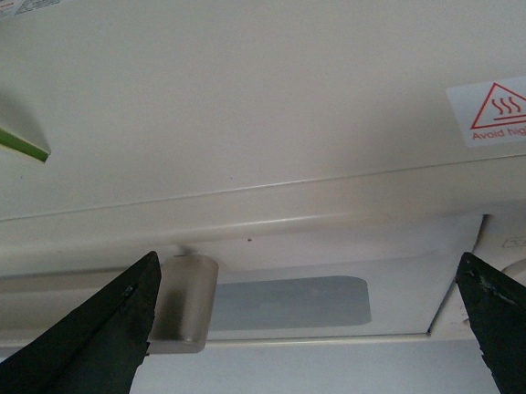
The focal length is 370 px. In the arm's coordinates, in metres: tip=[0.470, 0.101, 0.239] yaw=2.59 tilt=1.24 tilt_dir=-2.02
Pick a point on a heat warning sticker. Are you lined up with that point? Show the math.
Heat warning sticker: pixel (508, 111)
Where the gripper would land if lowered straight down: (299, 260)
Offset right in the image: about 0.060 m
Offset up in the image: about 0.028 m
Image right, in the arm's axes = (cos(yaw), sin(yaw)) = (cos(2.59), sin(2.59)) = (-0.852, 0.524)
Image up, in the arm's axes = (-sin(yaw), cos(yaw)) = (-0.524, -0.852)
Move = offset right * image right + offset up * image up = 0.060 * (-0.852, 0.524) + 0.028 * (-0.524, -0.852) = (-0.066, 0.008) m
New position = tip + move = (0.470, 0.101) + (-0.066, 0.008) = (0.404, 0.109) m
Length of the move = sqrt((-0.066)^2 + 0.008^2) = 0.066 m
Lined up (within 0.02 m)? 0.066 >= 0.02, so no
